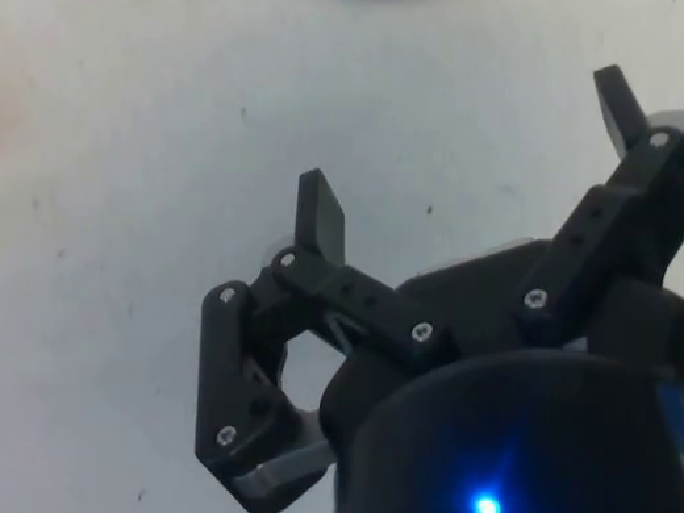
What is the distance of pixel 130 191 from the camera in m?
0.43

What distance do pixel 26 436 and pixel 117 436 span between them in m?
0.06

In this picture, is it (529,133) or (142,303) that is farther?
(142,303)

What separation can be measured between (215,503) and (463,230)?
293 millimetres

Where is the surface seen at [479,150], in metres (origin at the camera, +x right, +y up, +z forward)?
(0.071, 0.055, 0.412)

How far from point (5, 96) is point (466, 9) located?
22.6 centimetres

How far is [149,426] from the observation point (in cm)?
54.2

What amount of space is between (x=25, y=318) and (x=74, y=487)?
0.16 m

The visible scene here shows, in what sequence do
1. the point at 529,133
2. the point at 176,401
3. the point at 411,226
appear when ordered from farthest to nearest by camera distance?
the point at 176,401, the point at 411,226, the point at 529,133

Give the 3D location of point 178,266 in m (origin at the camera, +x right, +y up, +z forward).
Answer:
(-0.094, -0.006, 0.460)

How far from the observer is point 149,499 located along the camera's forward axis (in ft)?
1.93

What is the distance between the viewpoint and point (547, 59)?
1.252 feet

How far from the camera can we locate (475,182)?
423 millimetres

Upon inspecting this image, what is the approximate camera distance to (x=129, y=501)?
59.1 cm

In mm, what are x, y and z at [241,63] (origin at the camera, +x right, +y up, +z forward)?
(-48, 93, 385)

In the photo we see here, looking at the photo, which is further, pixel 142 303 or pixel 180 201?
pixel 142 303

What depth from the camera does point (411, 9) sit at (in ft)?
1.21

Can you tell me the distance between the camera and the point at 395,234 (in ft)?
1.46

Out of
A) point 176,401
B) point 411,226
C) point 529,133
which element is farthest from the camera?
point 176,401

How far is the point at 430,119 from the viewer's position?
40.1cm

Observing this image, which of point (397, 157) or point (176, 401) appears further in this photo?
point (176, 401)

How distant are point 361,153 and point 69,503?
361mm

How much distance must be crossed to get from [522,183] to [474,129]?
4.3 cm
